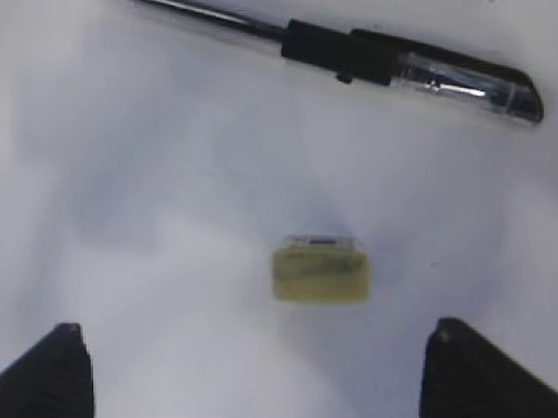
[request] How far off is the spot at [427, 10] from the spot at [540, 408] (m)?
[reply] 0.116
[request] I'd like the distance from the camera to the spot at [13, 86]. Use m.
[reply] 0.182
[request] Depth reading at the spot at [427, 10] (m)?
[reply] 0.170
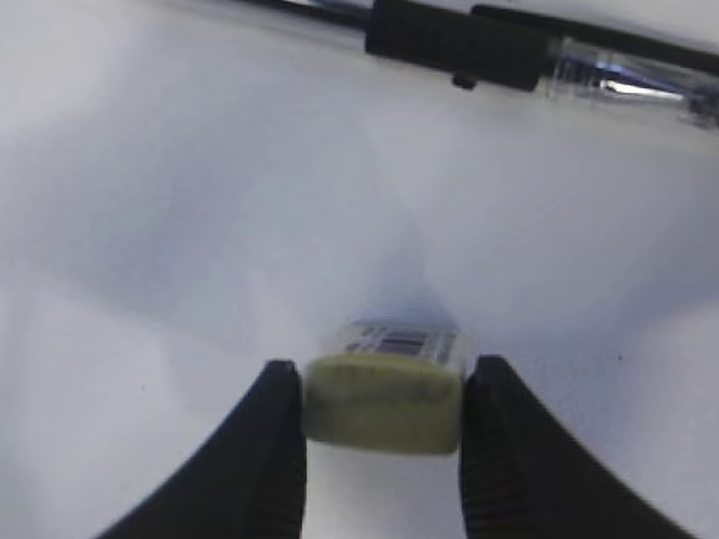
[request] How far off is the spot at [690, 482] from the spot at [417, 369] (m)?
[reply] 0.064
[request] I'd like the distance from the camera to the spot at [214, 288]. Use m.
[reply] 0.144
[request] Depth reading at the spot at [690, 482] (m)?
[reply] 0.139
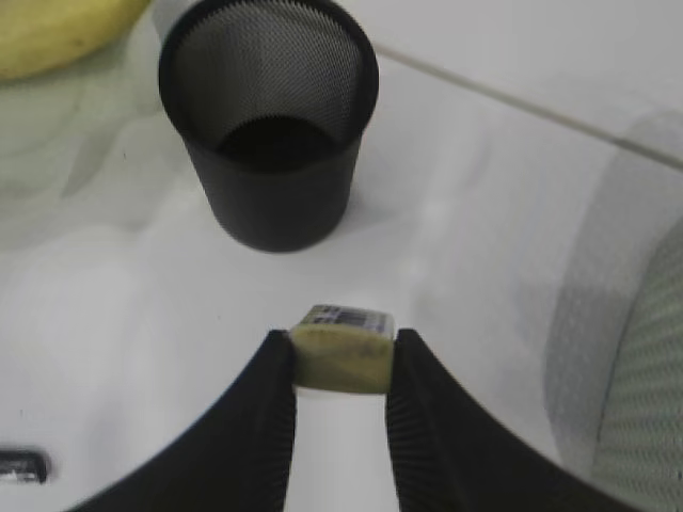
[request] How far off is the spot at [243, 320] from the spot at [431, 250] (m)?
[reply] 0.109
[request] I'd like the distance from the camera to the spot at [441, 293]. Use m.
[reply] 0.285
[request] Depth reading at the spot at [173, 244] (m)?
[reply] 0.284
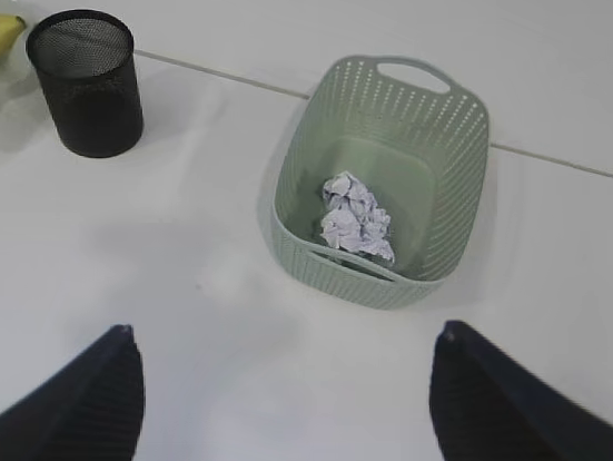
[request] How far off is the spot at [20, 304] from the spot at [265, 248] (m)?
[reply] 0.203
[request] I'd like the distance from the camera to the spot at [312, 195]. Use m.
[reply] 0.517
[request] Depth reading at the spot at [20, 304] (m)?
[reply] 0.433
